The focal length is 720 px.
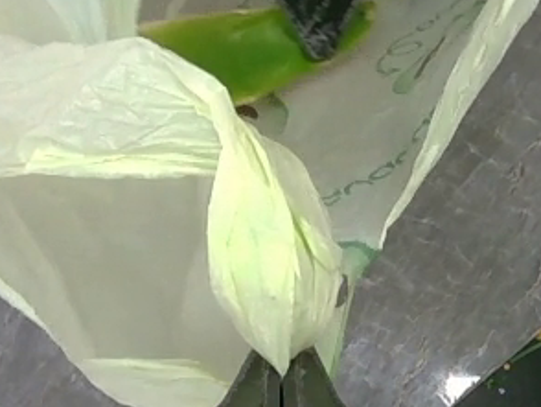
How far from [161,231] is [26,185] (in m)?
0.032

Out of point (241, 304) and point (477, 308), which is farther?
point (477, 308)

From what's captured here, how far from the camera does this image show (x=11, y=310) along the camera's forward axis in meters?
0.472

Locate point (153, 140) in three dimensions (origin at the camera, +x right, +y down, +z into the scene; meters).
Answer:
(-0.024, -0.013, 0.153)

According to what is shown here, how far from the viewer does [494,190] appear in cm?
35.8

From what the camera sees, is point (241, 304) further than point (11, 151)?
No

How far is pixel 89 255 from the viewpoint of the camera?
172mm

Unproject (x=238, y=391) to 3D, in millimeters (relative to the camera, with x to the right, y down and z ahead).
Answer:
(-5, 30, 114)

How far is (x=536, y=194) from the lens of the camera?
1.147 feet

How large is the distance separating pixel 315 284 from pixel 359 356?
0.249 m

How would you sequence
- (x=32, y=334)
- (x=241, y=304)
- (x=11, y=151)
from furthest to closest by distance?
(x=32, y=334) → (x=11, y=151) → (x=241, y=304)

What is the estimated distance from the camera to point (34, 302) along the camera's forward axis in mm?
175

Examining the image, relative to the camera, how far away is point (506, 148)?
1.180 ft

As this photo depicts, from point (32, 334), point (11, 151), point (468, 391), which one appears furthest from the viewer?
point (32, 334)

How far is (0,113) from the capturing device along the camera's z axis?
0.562ft

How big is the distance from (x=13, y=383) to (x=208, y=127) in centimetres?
37.3

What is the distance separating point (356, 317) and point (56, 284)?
0.738ft

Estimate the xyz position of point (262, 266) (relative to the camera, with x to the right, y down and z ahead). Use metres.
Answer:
(-0.001, 0.011, 0.130)

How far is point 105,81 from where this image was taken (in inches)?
6.03

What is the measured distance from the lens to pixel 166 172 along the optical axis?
0.501 ft

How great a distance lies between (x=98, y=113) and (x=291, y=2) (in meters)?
0.168

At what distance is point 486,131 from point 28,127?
0.854 feet
